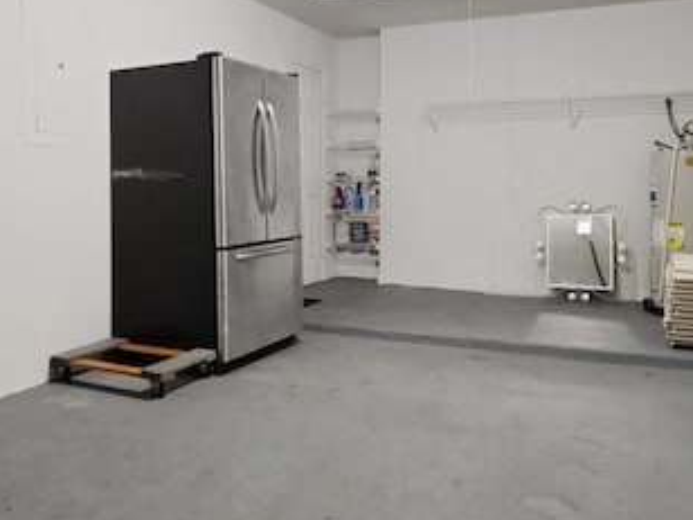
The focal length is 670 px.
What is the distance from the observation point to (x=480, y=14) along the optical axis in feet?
21.9

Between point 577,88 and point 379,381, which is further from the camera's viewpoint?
point 577,88

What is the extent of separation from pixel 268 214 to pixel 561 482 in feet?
8.35

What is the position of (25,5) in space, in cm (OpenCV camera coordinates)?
(-185, -147, 374)

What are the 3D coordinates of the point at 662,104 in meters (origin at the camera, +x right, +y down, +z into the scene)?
(2.91, -1.44, 6.27)

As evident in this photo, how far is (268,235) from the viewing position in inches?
177

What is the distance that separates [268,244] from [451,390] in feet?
5.05

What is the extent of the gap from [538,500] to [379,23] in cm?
561

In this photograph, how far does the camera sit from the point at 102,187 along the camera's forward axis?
4391 mm

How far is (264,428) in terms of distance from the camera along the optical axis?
324cm

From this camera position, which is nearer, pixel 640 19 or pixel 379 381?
pixel 379 381

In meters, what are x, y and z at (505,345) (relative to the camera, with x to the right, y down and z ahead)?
(1.08, 0.58, 4.66)

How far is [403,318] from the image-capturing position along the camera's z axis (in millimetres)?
5496

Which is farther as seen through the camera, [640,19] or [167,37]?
[640,19]

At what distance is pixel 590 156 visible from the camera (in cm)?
652

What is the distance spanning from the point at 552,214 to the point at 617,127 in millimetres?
1042

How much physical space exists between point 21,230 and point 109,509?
2002mm

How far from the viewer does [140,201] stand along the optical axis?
4342mm

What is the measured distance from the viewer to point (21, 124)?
3.75 metres

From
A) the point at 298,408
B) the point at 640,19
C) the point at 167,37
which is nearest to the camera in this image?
the point at 298,408

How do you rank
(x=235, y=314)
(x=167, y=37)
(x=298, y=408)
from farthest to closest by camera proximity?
(x=167, y=37), (x=235, y=314), (x=298, y=408)

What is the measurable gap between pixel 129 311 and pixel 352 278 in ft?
12.0

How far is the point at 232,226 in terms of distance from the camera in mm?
4127
